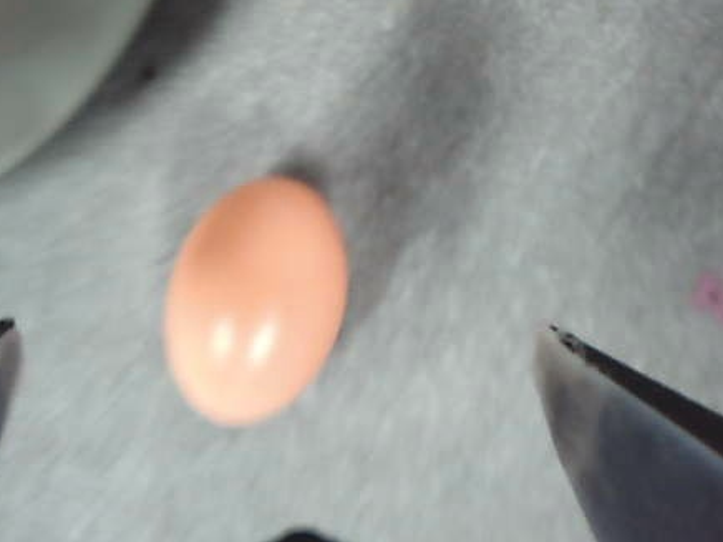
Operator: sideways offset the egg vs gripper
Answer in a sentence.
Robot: Taken left-right from the claw, the egg is located 8 millimeters left.
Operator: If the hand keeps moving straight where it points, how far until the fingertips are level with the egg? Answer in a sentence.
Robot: To be level with the egg, the gripper must still advance 34 millimeters.
